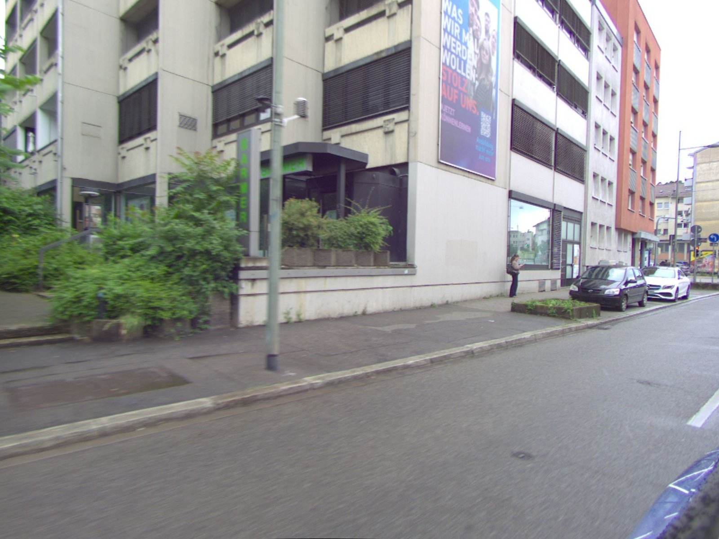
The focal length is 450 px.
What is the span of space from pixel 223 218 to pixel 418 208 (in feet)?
19.9

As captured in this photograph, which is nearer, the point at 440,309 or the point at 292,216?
the point at 292,216

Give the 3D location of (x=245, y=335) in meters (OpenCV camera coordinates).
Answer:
(-2.03, 1.12, 7.75)

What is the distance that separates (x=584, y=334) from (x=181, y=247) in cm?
874

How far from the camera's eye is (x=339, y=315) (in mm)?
10634

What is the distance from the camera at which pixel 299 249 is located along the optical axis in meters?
9.68

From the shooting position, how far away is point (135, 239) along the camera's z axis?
8.26m

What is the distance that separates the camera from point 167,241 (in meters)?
8.25

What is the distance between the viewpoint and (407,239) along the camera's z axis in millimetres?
13153

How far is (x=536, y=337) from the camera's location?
9.64m

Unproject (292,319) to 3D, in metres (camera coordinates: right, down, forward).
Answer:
(-1.44, 1.03, 9.41)

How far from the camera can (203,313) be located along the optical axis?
7.86 m

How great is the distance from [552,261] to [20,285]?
67.9 feet

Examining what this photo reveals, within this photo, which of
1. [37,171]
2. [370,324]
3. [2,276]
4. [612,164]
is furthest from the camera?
[612,164]

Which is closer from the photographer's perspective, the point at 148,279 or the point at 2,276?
the point at 148,279

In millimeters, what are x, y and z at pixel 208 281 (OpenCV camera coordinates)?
(-2795, 213, 8064)

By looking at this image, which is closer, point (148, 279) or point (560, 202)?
point (148, 279)

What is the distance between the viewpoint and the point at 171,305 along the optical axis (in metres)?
7.34

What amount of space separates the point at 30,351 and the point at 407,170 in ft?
33.8

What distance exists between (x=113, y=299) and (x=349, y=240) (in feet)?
18.6

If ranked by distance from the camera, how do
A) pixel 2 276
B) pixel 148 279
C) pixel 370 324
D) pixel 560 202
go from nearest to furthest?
pixel 148 279, pixel 370 324, pixel 2 276, pixel 560 202

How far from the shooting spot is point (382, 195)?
12.8m

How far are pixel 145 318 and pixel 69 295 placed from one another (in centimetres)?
120
